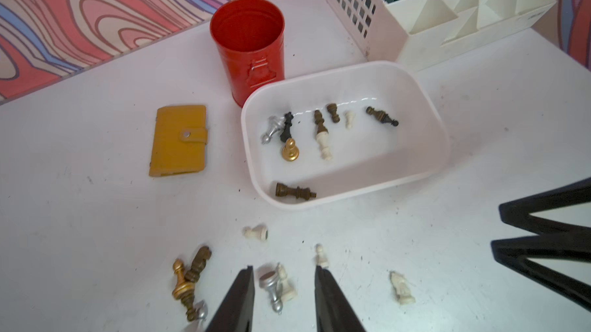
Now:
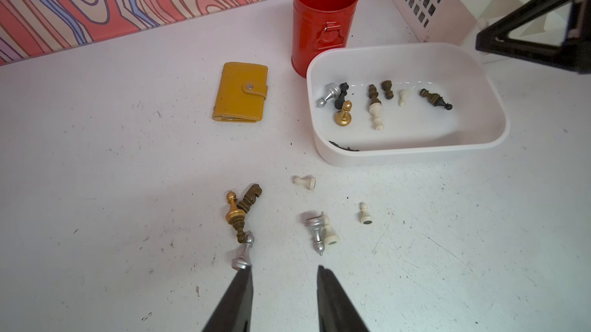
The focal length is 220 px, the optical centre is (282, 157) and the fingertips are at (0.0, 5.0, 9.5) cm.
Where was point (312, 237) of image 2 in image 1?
[269, 296]
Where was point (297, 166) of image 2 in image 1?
[247, 215]
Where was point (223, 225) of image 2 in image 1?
[172, 301]
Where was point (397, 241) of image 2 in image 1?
[357, 281]
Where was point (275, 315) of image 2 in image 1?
out of view
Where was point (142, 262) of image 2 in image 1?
out of view
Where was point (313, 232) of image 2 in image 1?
[269, 291]
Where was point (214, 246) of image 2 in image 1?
[165, 327]
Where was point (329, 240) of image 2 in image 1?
[286, 297]
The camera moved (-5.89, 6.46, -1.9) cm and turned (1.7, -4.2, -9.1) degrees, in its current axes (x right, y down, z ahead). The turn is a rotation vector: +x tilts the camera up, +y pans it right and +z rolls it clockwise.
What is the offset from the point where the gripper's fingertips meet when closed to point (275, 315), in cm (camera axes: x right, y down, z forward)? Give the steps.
In image 1: out of view, so can't triangulate
Estimated depth ≈ 24.8 cm
Right of the camera ≈ -0.8 cm
Down from the camera ≈ 16.8 cm
Offset = (right, down, depth) − fingertips = (-0.8, 16.8, 24.8) − (0.0, 5.0, 9.5) = (-0.8, 11.8, 15.3) cm
Between the fingers? no
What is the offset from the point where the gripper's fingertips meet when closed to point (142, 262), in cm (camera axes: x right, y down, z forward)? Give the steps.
In image 1: out of view, so can't triangulate
Estimated depth ≈ 27.4 cm
Right of the camera ≈ -17.5 cm
Down from the camera ≈ 12.3 cm
Offset = (right, down, depth) − fingertips = (-17.5, 12.3, 27.4) − (0.0, 5.0, 9.5) = (-17.5, 7.3, 17.9) cm
Between the fingers? no
